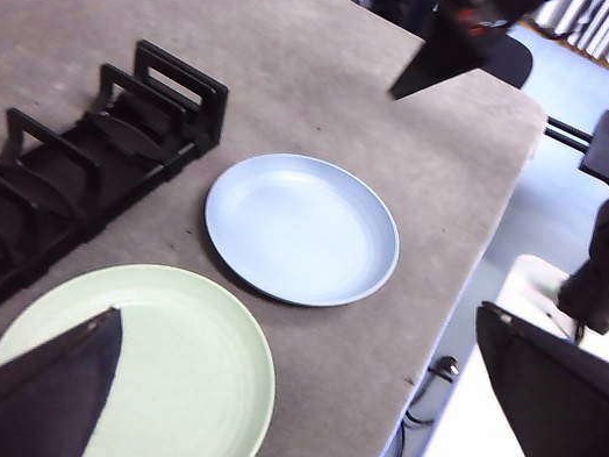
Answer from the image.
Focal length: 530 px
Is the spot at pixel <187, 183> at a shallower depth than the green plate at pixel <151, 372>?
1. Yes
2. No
2
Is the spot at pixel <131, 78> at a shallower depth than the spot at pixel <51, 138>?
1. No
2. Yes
1
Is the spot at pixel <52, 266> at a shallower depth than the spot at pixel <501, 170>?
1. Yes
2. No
1
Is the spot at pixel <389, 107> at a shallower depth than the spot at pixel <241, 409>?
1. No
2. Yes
1
